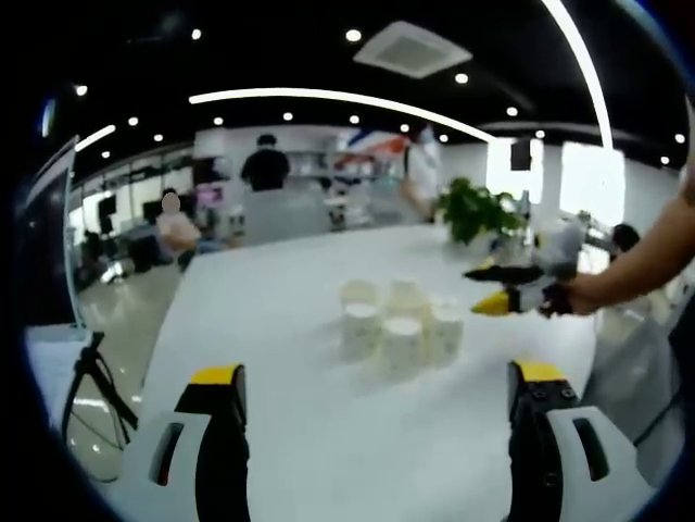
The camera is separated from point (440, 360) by 351 mm.
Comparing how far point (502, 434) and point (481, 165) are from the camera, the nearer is point (502, 434).
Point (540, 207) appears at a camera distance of 4153 mm.
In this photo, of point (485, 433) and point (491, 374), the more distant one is point (491, 374).
